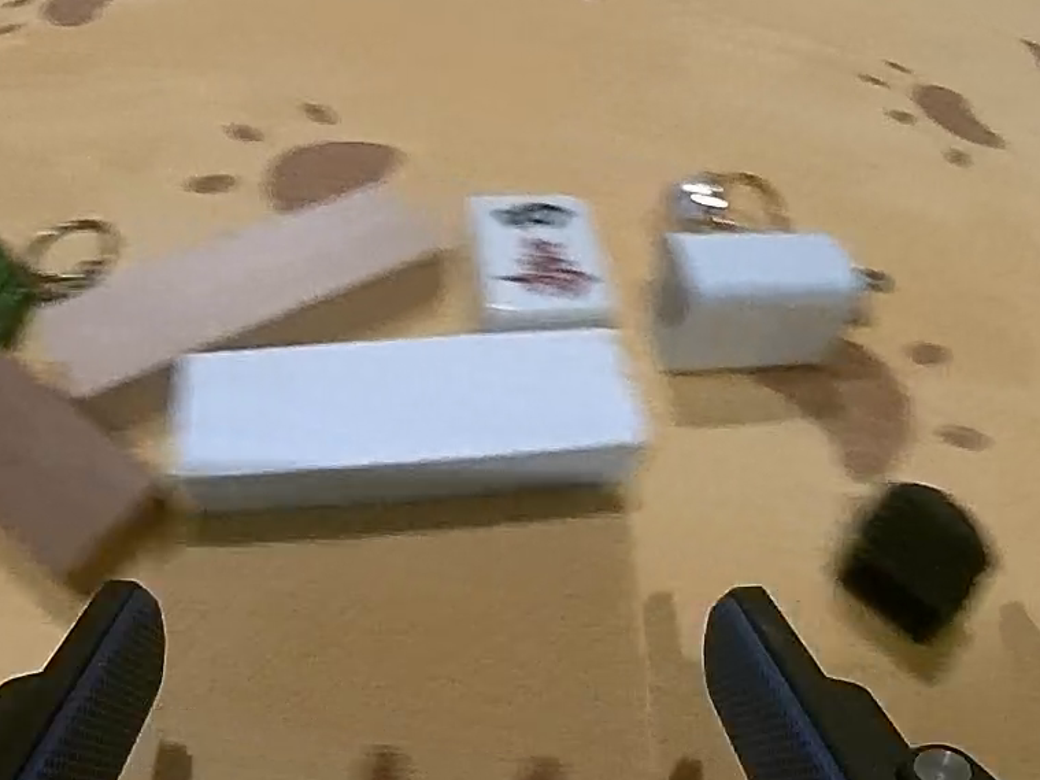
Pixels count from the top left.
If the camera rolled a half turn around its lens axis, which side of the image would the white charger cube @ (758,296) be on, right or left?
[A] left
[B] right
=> [A] left
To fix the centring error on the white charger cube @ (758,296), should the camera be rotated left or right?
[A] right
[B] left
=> [A] right
